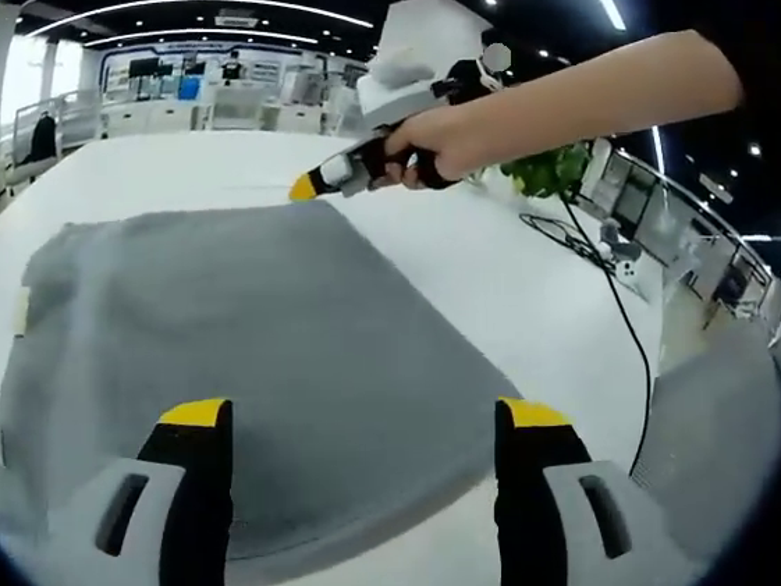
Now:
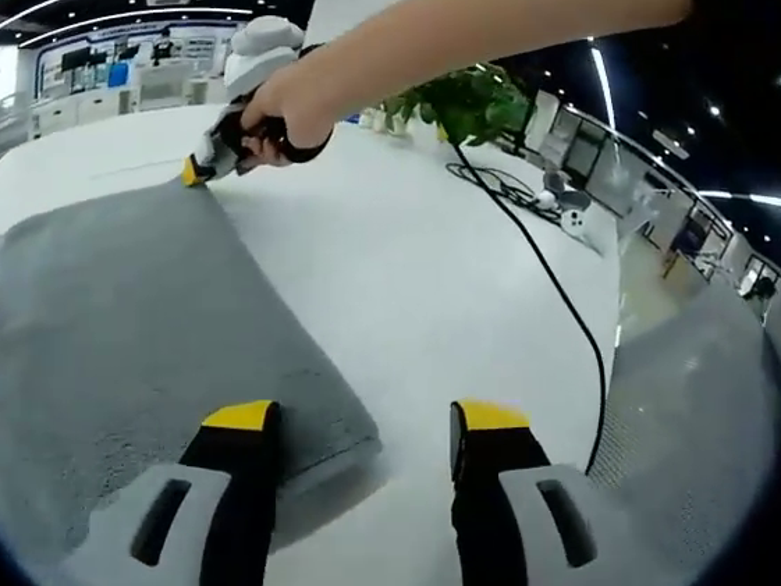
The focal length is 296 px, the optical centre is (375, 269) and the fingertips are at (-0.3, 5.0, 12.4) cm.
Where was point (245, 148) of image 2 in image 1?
[386, 171]
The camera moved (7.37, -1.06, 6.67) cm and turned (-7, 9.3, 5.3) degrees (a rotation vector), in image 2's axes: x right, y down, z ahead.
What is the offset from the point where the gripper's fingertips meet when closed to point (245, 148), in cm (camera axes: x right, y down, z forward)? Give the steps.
In image 1: (386, 171)
Lens distortion: too large to triangulate
Depth ≈ 22.6 cm
Right of the camera ≈ -11.4 cm
Down from the camera ≈ -10.7 cm
From the fingertips = (right, down, depth) - fingertips = (-11.4, -10.7, 22.6) - (-0.3, 5.0, 12.4) = (-11.1, -15.7, 10.2) cm
Would closing now pinch that exact spot? no
